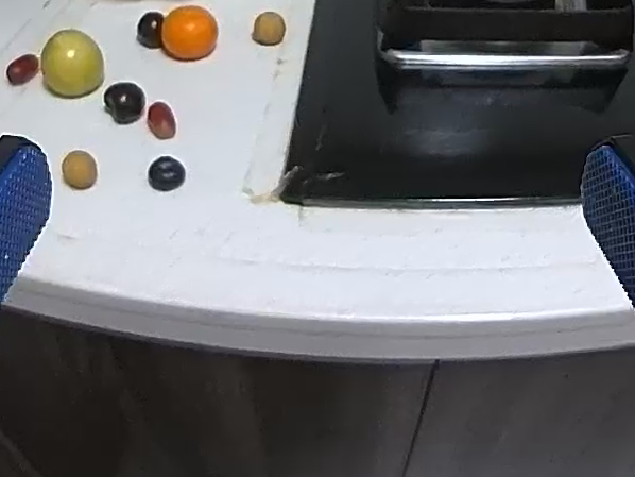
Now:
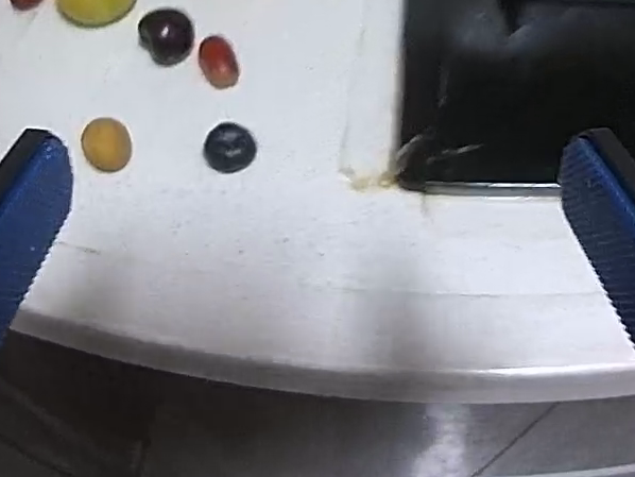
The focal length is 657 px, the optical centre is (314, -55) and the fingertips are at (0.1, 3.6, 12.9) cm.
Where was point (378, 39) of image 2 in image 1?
[280, 108]
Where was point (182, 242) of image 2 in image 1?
[127, 229]
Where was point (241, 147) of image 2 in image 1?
[173, 172]
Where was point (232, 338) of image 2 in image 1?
[160, 292]
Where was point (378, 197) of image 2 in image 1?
[269, 207]
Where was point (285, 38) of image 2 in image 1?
[211, 107]
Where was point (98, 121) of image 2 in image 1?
[74, 153]
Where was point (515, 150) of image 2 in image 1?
[369, 177]
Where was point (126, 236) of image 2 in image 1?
[88, 226]
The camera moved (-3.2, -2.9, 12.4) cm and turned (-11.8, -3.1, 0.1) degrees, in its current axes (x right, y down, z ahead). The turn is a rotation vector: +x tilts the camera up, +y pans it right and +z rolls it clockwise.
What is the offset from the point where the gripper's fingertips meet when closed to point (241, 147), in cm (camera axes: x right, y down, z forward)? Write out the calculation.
Match in image 1: (173, 172)
Lens distortion: too large to triangulate
Estimated depth ≈ 26.6 cm
Right of the camera ≈ -3.1 cm
Down from the camera ≈ 8.5 cm
Offset = (right, down, depth) - fingertips = (-3.1, 8.5, 26.6) - (0.1, 3.6, 12.9) = (-3.2, 4.9, 13.7) cm
Between the fingers? no
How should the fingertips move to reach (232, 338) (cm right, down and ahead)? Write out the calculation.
Match in image 1: (160, 292)
Lens distortion: significant, but it mostly cancels in the depth
With the camera's turn undone = (160, 292) rotated by (11.8, 3.1, -0.1) degrees = (208, 131)
Disparity in y = 131 - 338 = -207 px
Pixels from centre = 131 - (-55) = 186 px
Depth = (focal length · move down - pixels from centre · move ahead) / disparity = (657 · (-2.9) - 186 · 12.4) / (-207) = (-1905.3 - 2306.4) / (-207) = -4211.7 / (-207) = 20.3 cm
Right of the camera ≈ -3.0 cm
Down from the camera ≈ 14.0 cm
Offset = (right, down, depth) - fingertips = (-3.0, 14.0, 20.3) - (0.1, 3.6, 12.9) = (-3.1, 10.4, 7.4) cm
Between the fingers? no
